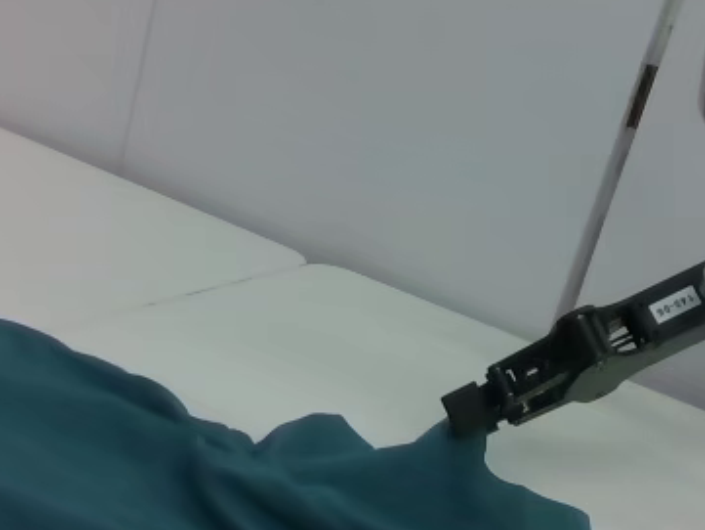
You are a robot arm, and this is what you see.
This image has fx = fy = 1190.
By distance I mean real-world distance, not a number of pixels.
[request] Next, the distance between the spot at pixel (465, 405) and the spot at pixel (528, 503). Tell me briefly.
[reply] It comes to 5.2 cm.
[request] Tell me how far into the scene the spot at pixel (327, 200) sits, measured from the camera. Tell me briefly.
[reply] Depth: 89.7 cm.
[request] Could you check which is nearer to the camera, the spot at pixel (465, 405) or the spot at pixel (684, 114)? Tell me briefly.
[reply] I'd say the spot at pixel (465, 405).
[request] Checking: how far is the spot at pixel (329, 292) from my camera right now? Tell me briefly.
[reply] Around 81.0 cm.
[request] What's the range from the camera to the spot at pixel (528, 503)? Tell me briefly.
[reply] Approximately 49.6 cm.
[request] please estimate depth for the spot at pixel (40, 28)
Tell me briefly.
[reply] Somewhere near 97.9 cm.
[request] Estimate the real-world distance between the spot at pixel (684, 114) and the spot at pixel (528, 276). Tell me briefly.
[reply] Roughly 15.1 cm.
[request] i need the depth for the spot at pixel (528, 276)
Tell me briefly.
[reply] Approximately 84.4 cm.
